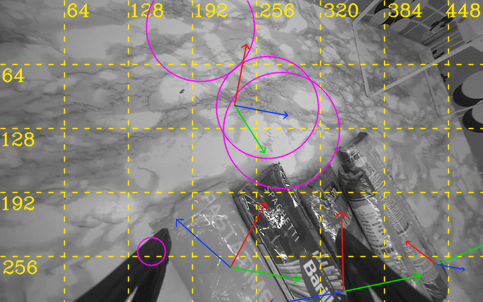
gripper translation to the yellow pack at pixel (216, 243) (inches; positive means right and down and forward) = [-1.4, +3.4, +2.2]
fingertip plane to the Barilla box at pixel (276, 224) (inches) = 3.0
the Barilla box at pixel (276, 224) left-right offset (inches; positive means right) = +1.2
